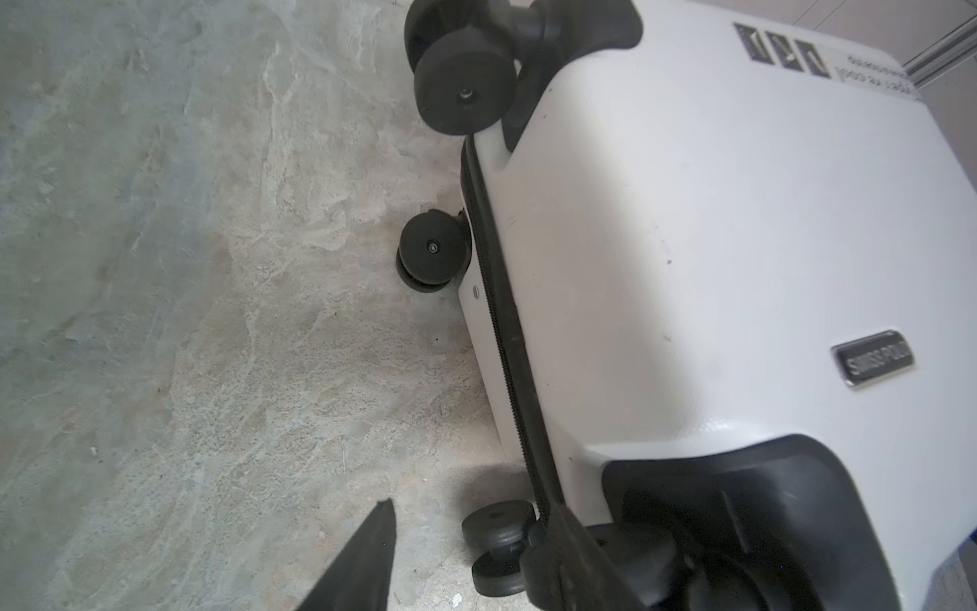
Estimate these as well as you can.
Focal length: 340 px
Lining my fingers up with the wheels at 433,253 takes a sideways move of 0.030m left.
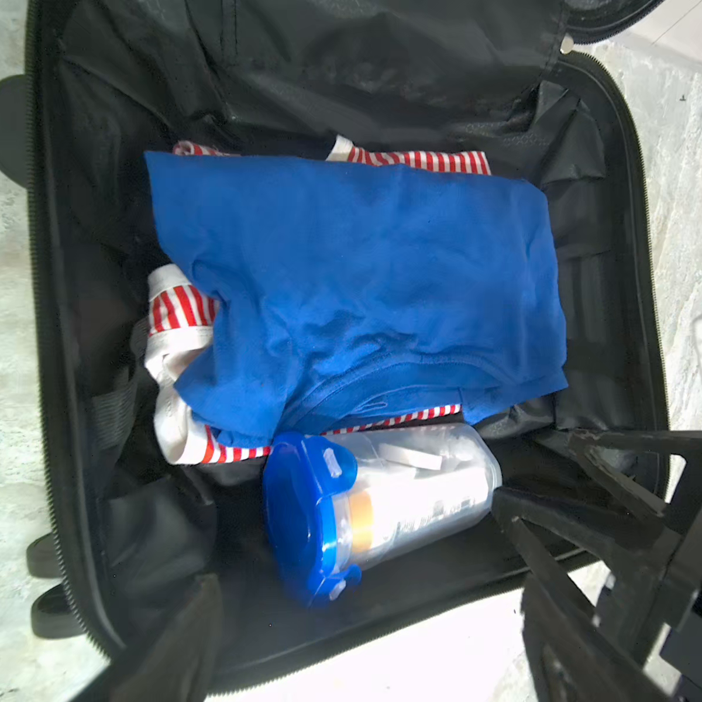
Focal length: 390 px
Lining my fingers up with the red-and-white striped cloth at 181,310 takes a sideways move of 0.104m left.
